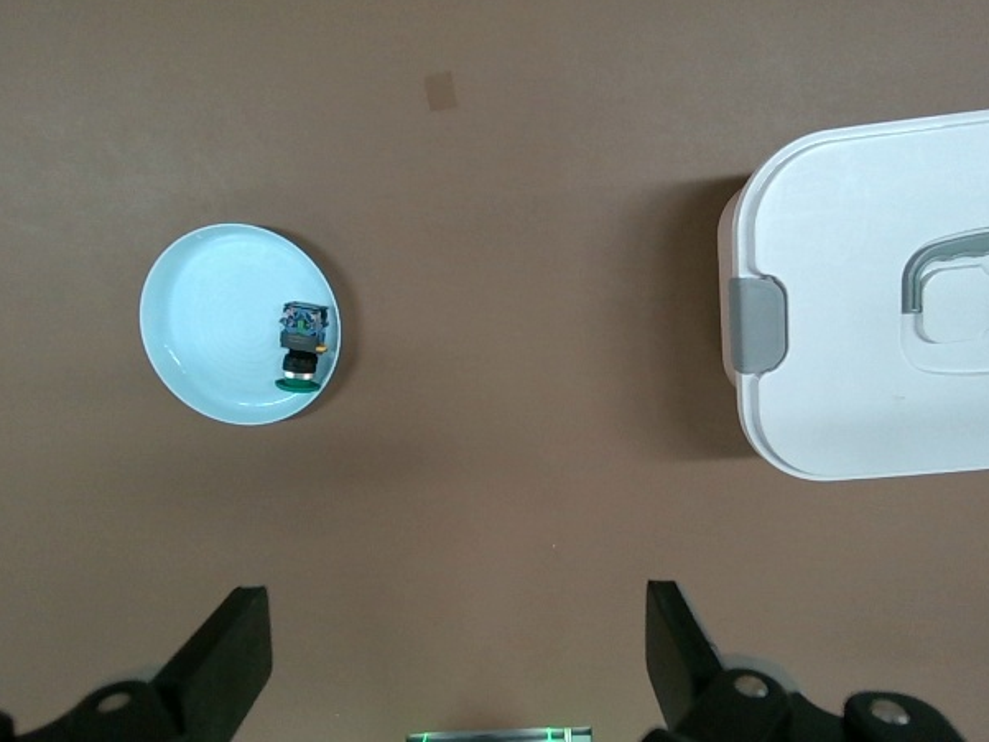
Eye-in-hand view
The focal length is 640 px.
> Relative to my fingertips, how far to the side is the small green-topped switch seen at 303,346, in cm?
My estimate is 16.6 cm to the left.
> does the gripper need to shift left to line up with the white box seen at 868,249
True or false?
false
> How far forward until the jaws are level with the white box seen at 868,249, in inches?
Approximately 10.0 in.
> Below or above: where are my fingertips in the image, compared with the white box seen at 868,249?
The fingertips appear below the white box seen at 868,249 in the image.
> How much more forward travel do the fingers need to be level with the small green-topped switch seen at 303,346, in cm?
40.4 cm more.
